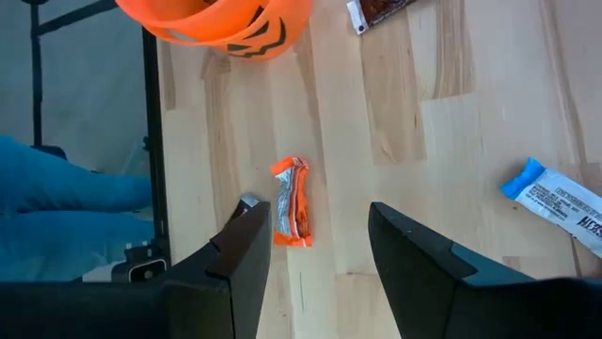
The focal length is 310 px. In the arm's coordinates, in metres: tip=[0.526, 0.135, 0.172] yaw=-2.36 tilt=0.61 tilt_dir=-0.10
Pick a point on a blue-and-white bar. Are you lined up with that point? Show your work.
Blue-and-white bar: at (560, 202)
Spot straight below the gripper: (391, 208)
Error right in the image ≈ 0.112 m
Error up in the image ≈ 0.004 m
Image right, in the arm's axes = (cos(yaw), sin(yaw)) = (cos(-2.36), sin(-2.36)) = (-0.710, -0.704)
Image up, in the arm's axes = (-sin(yaw), cos(yaw)) = (0.704, -0.710)
Move = error right × image right + error up × image up = 0.112 × (-0.710, -0.704) + 0.004 × (0.704, -0.710) = (-0.077, -0.082) m
New position = tip + move = (0.526, 0.135) + (-0.077, -0.082) = (0.449, 0.053) m
Distance to move = √((-0.077)² + (-0.082)²) = 0.112 m
Lined up (within 0.02 m)? 0.112 ≥ 0.02, so no
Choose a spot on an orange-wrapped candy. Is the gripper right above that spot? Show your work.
Orange-wrapped candy: at (293, 215)
Spot straight below the gripper: (391, 208)
Error right in the image ≈ -0.081 m
Error up in the image ≈ -0.007 m
Image right, in the arm's axes = (cos(yaw), sin(yaw)) = (cos(-2.36), sin(-2.36)) = (-0.710, -0.704)
Image up, in the arm's axes = (-sin(yaw), cos(yaw)) = (0.704, -0.710)
Move = error right × image right + error up × image up = -0.081 × (-0.710, -0.704) + (-0.007) × (0.704, -0.710) = (0.053, 0.062) m
New position = tip + move = (0.526, 0.135) + (0.053, 0.062) = (0.579, 0.197) m
Distance to move = √(0.053² + 0.062²) = 0.082 m
Lined up (within 0.02 m)? 0.082 ≥ 0.02, so no
